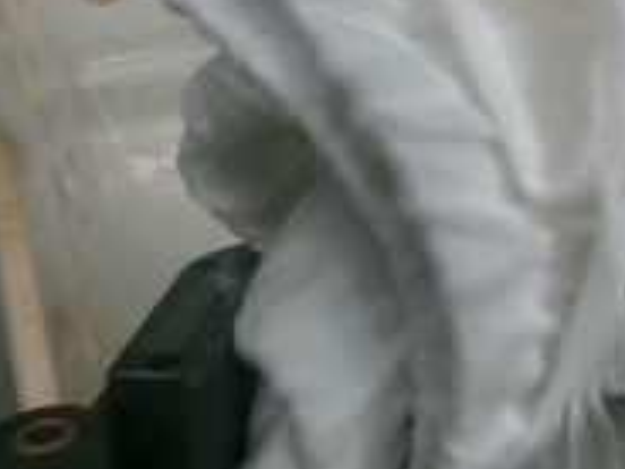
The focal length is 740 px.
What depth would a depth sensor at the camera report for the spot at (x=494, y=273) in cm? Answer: Approx. 7.9 centimeters.
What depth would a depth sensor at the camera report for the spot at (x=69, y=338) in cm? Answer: Approx. 16.1 centimeters.
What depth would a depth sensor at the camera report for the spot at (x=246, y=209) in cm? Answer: Approx. 10.3 centimeters.
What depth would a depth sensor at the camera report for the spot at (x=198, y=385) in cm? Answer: Approx. 7.5 centimeters.
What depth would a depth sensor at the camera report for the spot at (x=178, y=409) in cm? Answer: Approx. 7.2 centimeters.
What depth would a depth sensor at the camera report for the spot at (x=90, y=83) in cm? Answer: Approx. 19.2 centimeters.
